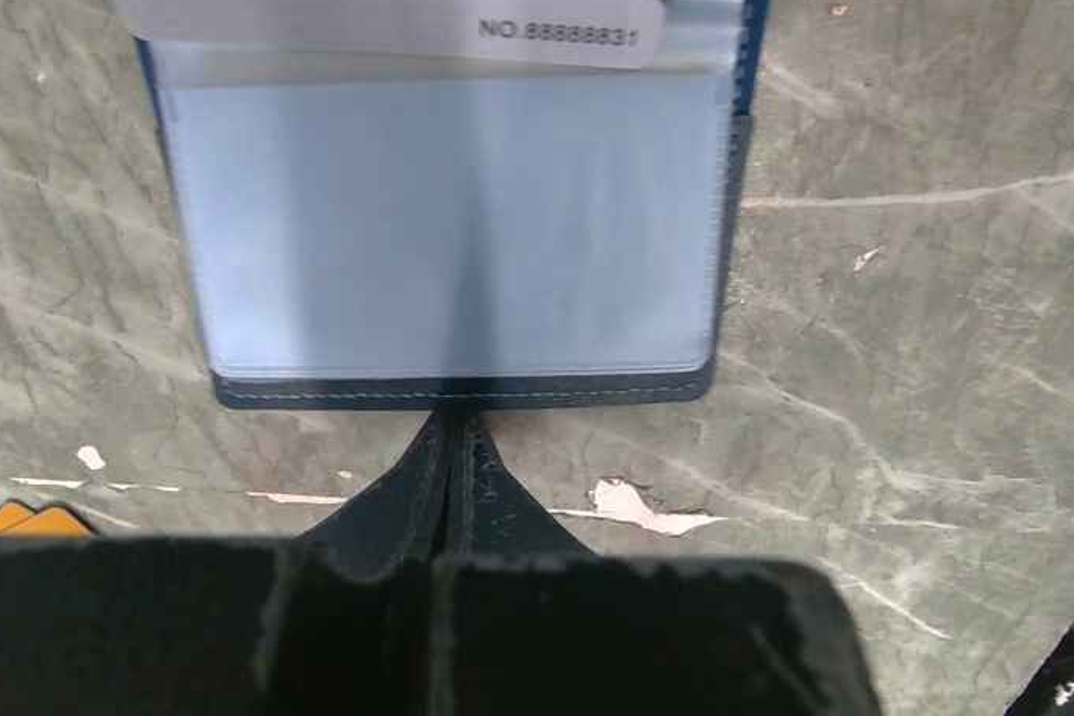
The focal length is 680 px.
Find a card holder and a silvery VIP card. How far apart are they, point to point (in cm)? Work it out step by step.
Card holder: pixel (455, 214), depth ≈ 11.6 cm
Silvery VIP card: pixel (521, 13), depth ≈ 10.1 cm
Offset across the image ≈ 2.9 cm
Depth offset = 11.6 - 10.1 = 1.5 cm
Distance = sqrt(offset across the image^2 + depth offset^2) = sqrt(2.9^2 + 1.5^2) = 3.3 cm
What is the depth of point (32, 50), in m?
0.115
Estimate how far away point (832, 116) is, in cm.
11.7
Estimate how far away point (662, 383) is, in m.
0.134
